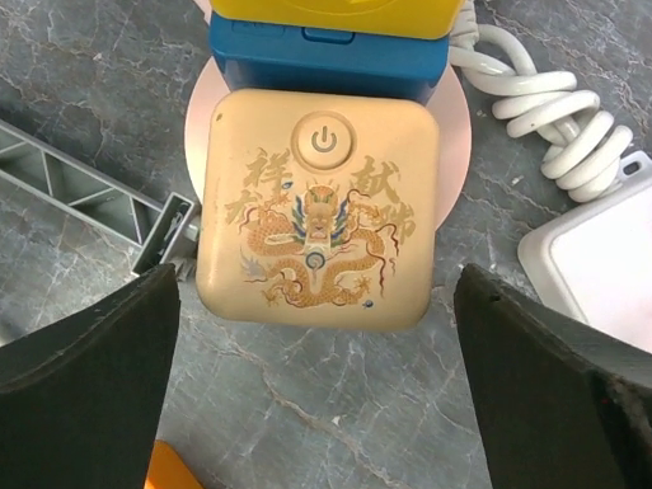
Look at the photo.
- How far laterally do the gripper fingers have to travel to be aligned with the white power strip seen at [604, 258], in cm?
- Right 9.7 centimeters.
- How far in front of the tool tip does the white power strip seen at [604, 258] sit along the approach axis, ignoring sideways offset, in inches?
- 0.9 inches.
